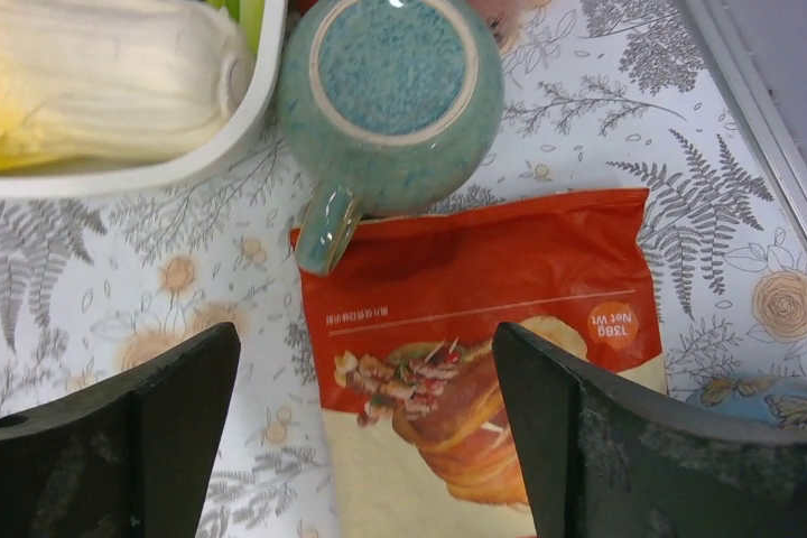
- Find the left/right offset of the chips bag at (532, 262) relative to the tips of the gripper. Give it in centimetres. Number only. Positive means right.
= +8.9
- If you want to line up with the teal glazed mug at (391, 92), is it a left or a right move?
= right
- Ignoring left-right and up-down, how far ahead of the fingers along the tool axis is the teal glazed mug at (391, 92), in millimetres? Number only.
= 106
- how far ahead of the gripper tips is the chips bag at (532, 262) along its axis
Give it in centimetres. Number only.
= 8.9
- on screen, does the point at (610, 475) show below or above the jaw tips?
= below
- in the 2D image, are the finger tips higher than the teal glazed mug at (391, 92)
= no
